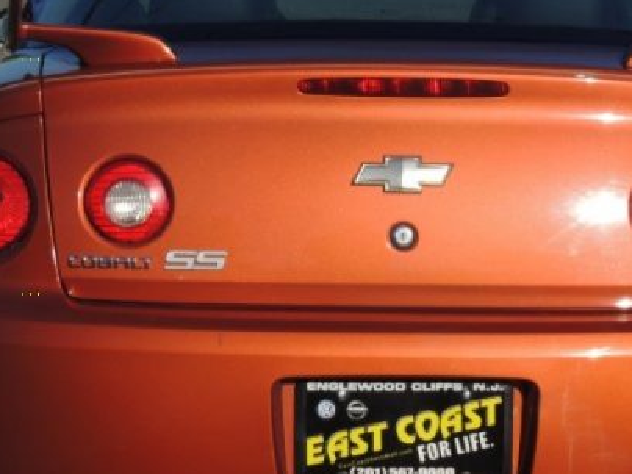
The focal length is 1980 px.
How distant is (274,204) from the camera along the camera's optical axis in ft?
11.1

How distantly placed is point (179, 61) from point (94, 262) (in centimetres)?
40

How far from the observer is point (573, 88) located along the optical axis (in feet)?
11.2

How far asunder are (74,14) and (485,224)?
1.44 metres

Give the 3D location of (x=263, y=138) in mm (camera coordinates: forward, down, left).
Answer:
(3407, -170, 90)

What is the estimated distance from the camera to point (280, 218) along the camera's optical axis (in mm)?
3389

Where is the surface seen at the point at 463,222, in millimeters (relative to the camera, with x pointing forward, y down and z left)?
(3373, -24, -252)

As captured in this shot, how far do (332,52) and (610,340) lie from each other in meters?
0.73

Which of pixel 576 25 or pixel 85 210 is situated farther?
pixel 576 25

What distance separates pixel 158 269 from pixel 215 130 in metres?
0.26

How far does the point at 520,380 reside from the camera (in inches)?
130

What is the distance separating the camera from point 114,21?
14.1 feet

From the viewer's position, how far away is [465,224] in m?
3.37

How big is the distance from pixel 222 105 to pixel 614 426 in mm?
862

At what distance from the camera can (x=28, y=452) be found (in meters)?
3.39

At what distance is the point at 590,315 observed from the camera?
3.37 m

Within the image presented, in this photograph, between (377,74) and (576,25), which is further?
(576,25)

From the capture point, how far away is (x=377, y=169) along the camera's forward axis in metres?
3.37

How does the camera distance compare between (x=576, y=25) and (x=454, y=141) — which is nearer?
(x=454, y=141)

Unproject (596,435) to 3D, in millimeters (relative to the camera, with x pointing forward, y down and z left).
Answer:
(3312, 333, -470)

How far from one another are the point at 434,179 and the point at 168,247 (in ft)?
1.55
